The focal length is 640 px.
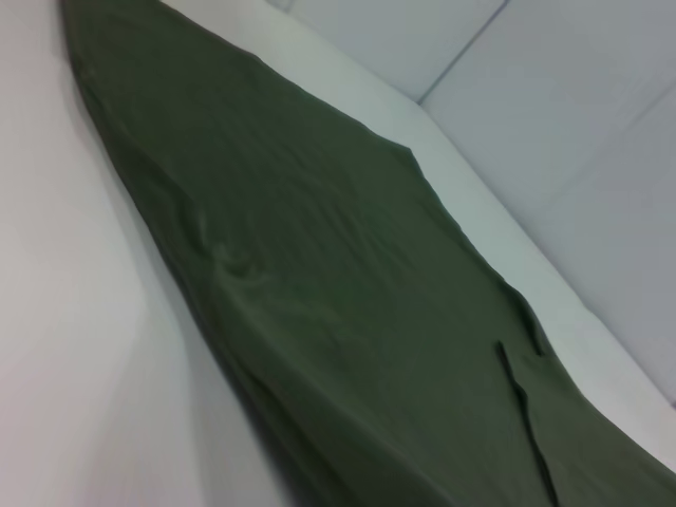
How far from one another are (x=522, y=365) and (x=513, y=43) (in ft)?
2.78

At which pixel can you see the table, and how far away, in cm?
[74,318], 26.6 cm

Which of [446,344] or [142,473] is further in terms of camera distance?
[446,344]

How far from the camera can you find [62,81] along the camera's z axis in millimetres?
411

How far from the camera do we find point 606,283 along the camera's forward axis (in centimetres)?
100.8

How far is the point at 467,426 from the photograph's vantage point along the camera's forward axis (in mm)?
427

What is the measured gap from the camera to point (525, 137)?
1174 mm

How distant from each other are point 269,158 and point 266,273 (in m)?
0.17

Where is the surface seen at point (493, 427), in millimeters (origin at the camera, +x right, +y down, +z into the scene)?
(114, 118, 453)

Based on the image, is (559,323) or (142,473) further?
(559,323)

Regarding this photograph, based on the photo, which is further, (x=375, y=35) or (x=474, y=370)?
(x=375, y=35)

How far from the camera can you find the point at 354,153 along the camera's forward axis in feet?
2.40

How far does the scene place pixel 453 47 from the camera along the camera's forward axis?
4.224 ft

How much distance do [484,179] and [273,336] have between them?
94.7cm

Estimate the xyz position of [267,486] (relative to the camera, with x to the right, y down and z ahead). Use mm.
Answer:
(-26, 94, 268)

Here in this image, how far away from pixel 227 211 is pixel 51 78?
0.14m

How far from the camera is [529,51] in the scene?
120.9cm

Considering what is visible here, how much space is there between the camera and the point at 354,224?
0.56 metres
